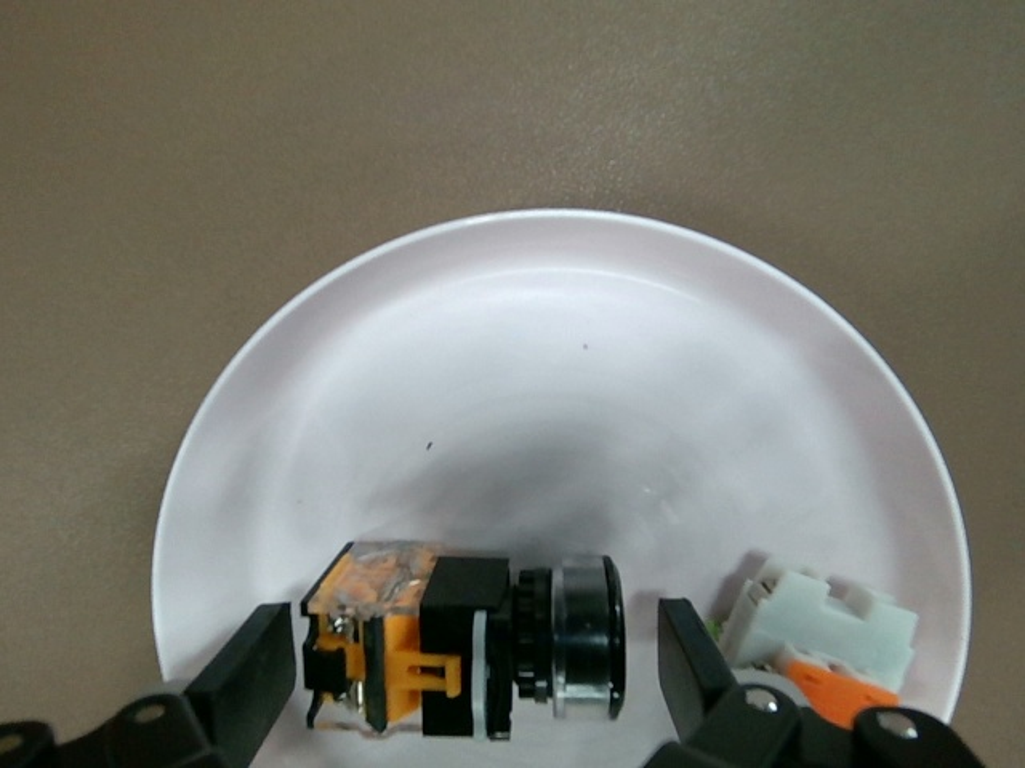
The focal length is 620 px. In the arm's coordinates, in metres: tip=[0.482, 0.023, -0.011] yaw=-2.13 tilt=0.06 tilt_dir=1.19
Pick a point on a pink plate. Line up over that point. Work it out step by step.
Pink plate: at (561, 368)
Where the gripper would land: (475, 612)
Error right in the picture ≈ 0.022 m
Error up in the picture ≈ 0.066 m
Picture right, in the arm's axes = (cos(yaw), sin(yaw)) = (cos(-2.13), sin(-2.13)) = (-0.531, -0.848)
Picture up, in the arm's axes = (-sin(yaw), cos(yaw)) = (0.848, -0.531)
Move = error right × picture right + error up × picture up = 0.022 × (-0.531, -0.848) + 0.066 × (0.848, -0.531) = (0.044, -0.054) m
Target = tip + move = (0.482, 0.023) + (0.044, -0.054) = (0.526, -0.031) m
Distance to move = √(0.044² + (-0.054)²) = 0.070 m
Already lined up (within 0.02 m)? 0.070 ≥ 0.02, so no
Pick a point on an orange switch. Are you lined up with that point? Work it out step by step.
Orange switch: at (466, 642)
Where the gripper would land: (475, 612)
Error right in the picture ≈ 0.003 m
Error up in the picture ≈ 0.012 m (as if seen from straight overhead; perspective puts the point's pixel below the landing spot)
Picture right, in the arm's axes = (cos(yaw), sin(yaw)) = (cos(-2.13), sin(-2.13)) = (-0.531, -0.848)
Picture up, in the arm's axes = (-sin(yaw), cos(yaw)) = (0.848, -0.531)
Move = error right × picture right + error up × picture up = 0.003 × (-0.531, -0.848) + 0.012 × (0.848, -0.531) = (0.009, -0.009) m
Target = tip + move = (0.482, 0.023) + (0.009, -0.009) = (0.491, 0.014) m
Distance to move = √(0.009² + (-0.009)²) = 0.013 m
Lined up (within 0.02 m)? 0.013 < 0.02, so yes
